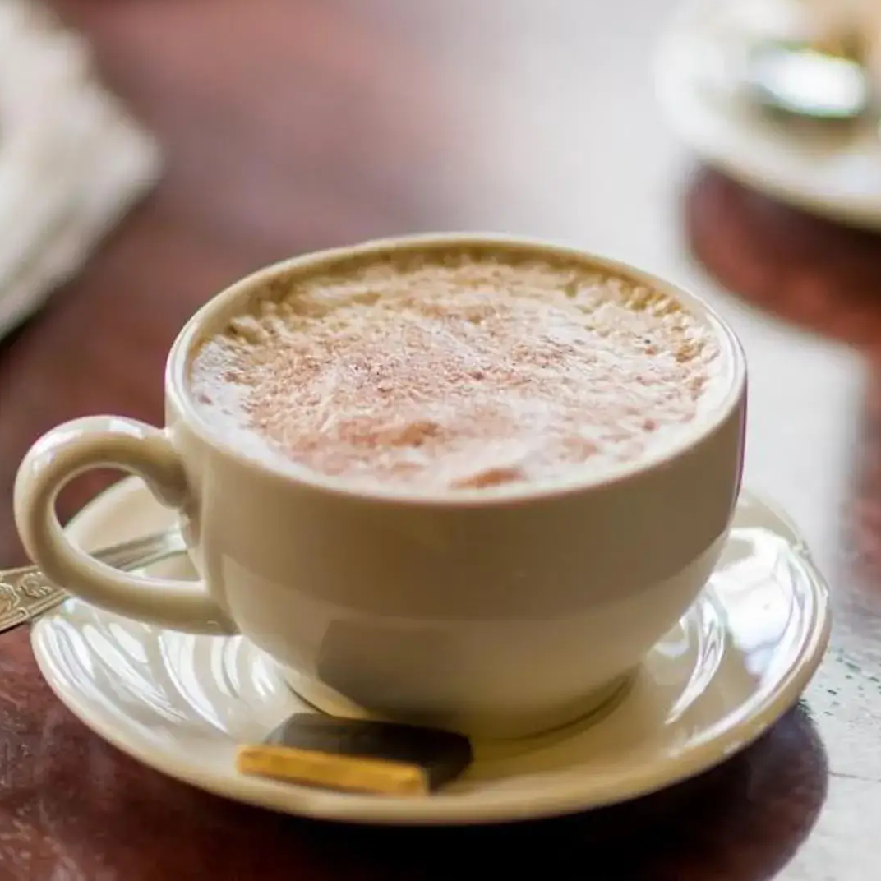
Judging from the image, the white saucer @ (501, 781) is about 5.5 inches long.
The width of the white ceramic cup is 3.4 inches.
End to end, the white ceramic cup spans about 4.8 inches.
